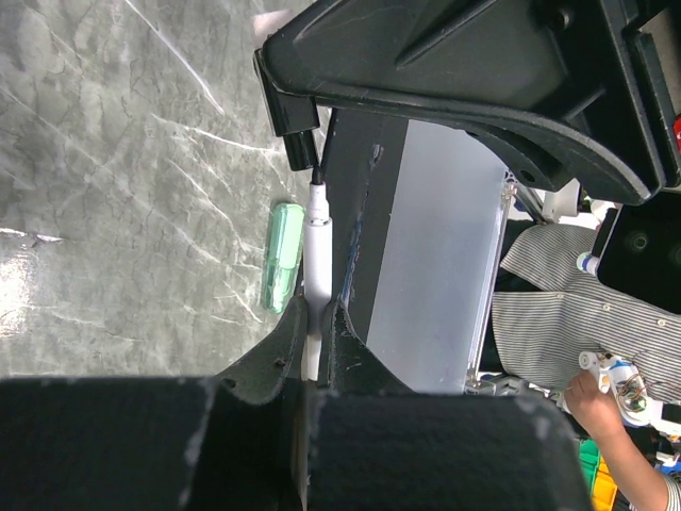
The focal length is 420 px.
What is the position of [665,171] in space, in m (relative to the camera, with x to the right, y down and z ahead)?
(0.098, -0.026, 0.123)

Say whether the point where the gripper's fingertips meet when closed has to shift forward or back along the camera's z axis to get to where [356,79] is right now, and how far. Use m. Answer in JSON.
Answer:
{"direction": "back", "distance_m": 0.041}

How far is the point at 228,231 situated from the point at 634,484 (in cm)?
95.2

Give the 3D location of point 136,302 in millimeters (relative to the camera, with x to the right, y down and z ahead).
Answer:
(-118, 26, 241)

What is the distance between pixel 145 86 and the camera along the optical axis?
0.741 feet

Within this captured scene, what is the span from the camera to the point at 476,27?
11.1 cm

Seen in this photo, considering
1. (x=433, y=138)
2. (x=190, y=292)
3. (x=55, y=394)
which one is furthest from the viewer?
(x=433, y=138)

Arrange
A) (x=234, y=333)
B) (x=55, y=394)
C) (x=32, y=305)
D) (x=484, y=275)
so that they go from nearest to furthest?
(x=55, y=394) < (x=32, y=305) < (x=234, y=333) < (x=484, y=275)

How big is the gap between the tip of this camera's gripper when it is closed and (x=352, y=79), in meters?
0.08

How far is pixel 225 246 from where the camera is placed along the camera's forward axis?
0.937 feet

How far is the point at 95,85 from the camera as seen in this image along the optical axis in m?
0.21

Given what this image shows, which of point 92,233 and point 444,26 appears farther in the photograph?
point 92,233

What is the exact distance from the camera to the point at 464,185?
0.61 metres

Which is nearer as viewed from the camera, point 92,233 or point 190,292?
point 92,233

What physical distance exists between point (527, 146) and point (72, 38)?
0.687 feet

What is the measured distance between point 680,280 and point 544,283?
84.3 cm

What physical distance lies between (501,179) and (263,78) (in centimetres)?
72.3

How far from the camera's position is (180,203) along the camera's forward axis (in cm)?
25.4

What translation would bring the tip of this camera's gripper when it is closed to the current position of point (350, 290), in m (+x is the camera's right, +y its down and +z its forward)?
(0.017, 0.013, 0.257)

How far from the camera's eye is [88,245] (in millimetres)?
215

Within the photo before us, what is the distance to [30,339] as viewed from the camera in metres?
0.20

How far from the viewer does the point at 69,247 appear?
8.18 inches

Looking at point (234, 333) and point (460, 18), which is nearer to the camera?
point (460, 18)

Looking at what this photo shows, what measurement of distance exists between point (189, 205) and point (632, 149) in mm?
226

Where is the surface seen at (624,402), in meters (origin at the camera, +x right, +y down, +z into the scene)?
(0.578, 0.293, 0.835)

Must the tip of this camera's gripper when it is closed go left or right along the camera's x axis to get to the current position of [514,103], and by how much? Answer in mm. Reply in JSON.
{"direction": "right", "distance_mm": 56}

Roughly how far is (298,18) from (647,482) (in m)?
1.05
